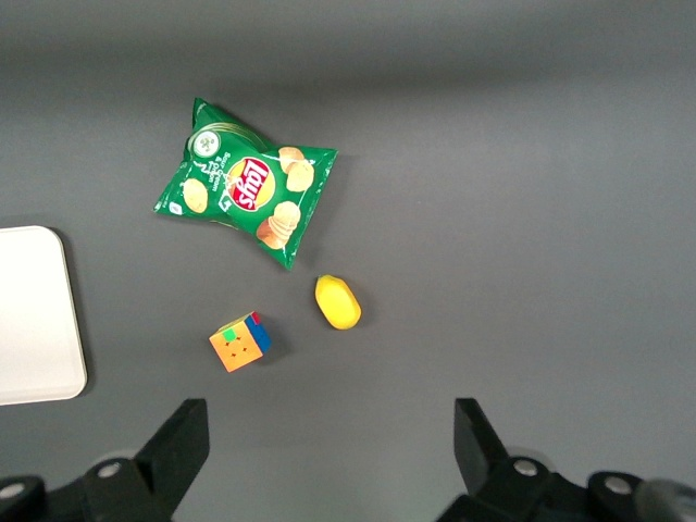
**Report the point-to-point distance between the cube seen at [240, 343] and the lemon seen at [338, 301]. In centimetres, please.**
13.8 centimetres

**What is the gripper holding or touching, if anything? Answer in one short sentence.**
The gripper is not holding or touching anything.

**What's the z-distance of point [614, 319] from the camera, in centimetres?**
61.8 centimetres

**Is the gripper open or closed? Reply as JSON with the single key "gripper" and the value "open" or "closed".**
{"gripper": "open"}

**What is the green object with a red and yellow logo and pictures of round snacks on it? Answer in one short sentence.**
It is a bag of chips.

